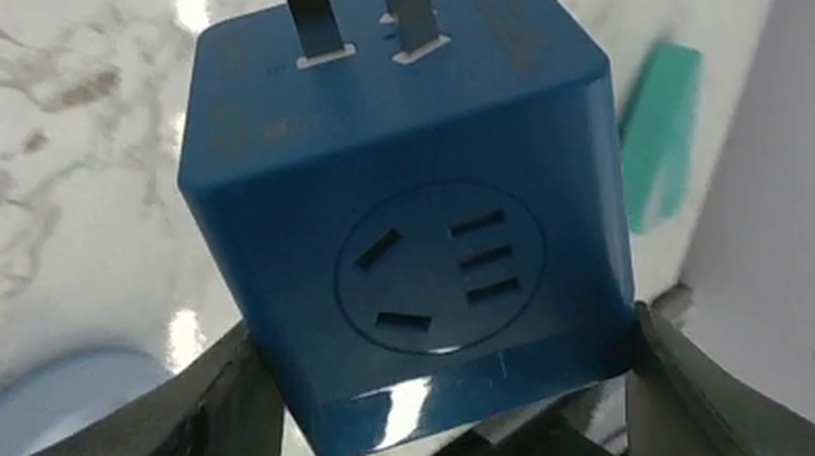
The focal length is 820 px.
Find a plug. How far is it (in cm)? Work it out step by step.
Pixel: (403, 180)
Opposite edges: (198, 225), (612, 103)
Apparent size = √((612 - 198)² + (225 - 103)²) = 432 px
Actual size ≈ 5.6 cm
Distance from the camera = focal length · actual size / apparent size = 820 · 5.6 / 432 = 10.6 cm
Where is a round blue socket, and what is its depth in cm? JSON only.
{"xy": [69, 394], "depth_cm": 27.6}
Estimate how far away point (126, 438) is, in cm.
8.5
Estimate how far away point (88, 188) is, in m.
0.27
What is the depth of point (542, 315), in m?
0.12
